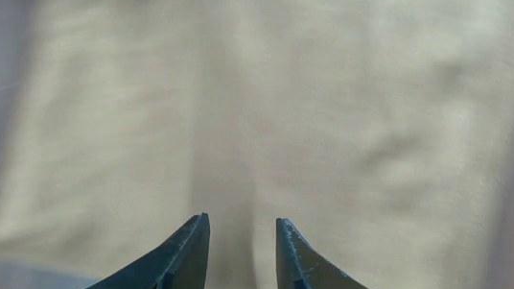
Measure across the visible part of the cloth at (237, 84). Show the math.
Actual span ≈ 25.5 cm
Edges: (33, 39), (513, 146)
Span in the image = sqrt((513 - 33)^2 + (146 - 39)^2) = 492 px
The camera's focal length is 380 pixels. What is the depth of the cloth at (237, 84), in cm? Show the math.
Depth = focal length * actual span / span in the image = 380 * 25.5 / 492 = 19.7 cm
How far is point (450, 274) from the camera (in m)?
0.202
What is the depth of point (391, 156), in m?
0.194
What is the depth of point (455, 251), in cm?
20.1
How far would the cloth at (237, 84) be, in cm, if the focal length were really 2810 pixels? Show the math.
Depth = focal length * actual span / span in the image = 2810 * 25.5 / 492 = 145.6 cm
